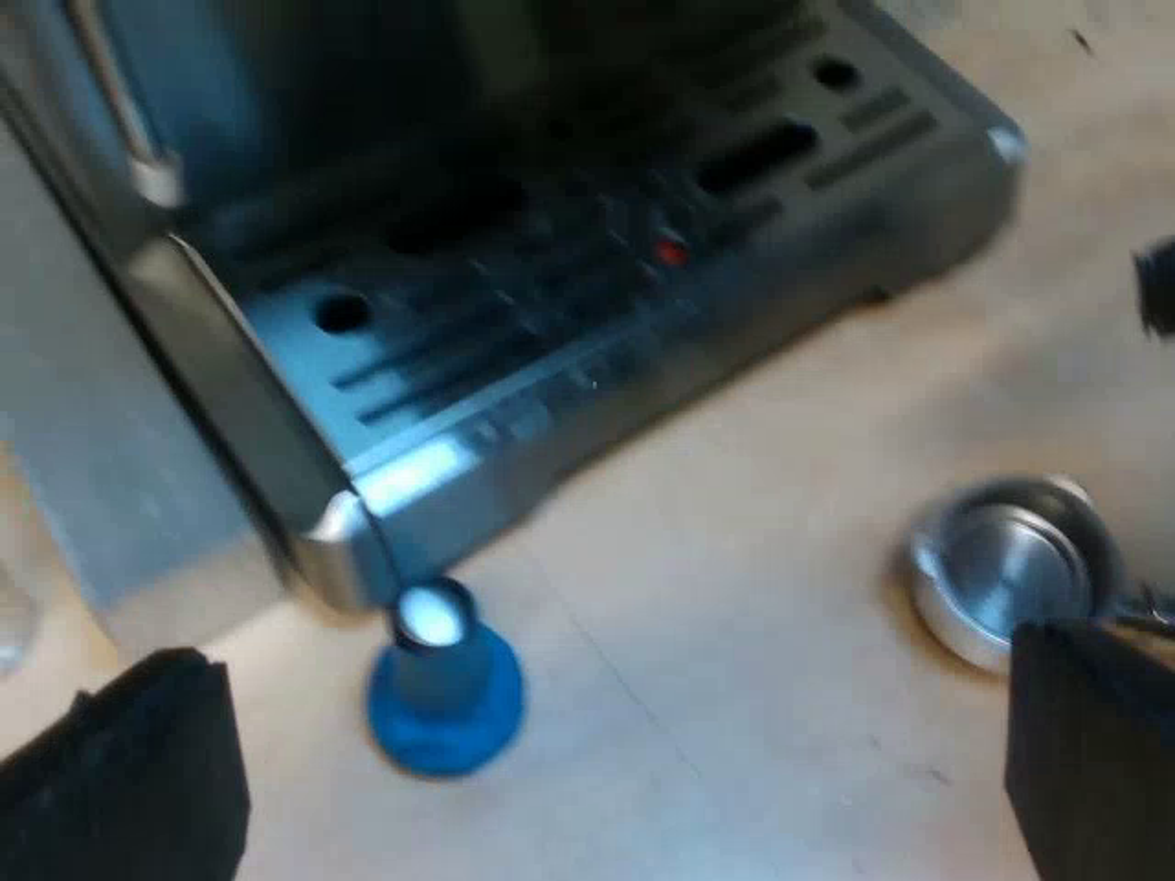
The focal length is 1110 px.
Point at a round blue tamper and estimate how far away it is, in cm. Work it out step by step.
Pixel: (447, 680)
Edge pixels: (371, 677), (520, 677)
Apparent size = 520 - 371 = 149 px
True size ~ 4.6 cm
Depth = focal length * true size / apparent size = 1110 * 4.6 / 149 = 34.3 cm
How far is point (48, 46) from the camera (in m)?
0.32
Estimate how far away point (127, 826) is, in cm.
9.3
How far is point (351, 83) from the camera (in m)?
0.38
